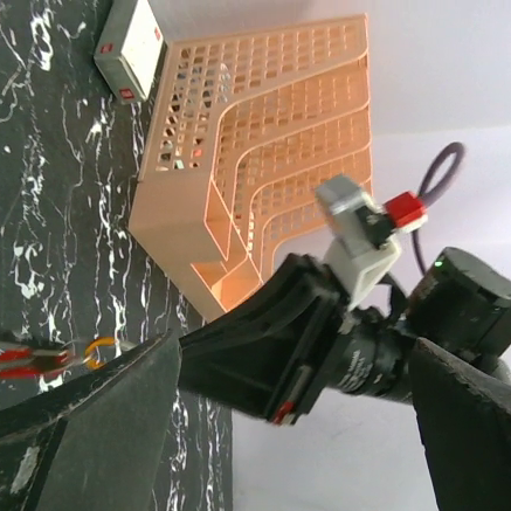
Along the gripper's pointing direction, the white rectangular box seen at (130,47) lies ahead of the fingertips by 39.0 cm.
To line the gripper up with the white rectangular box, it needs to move 16.8 cm to the left.
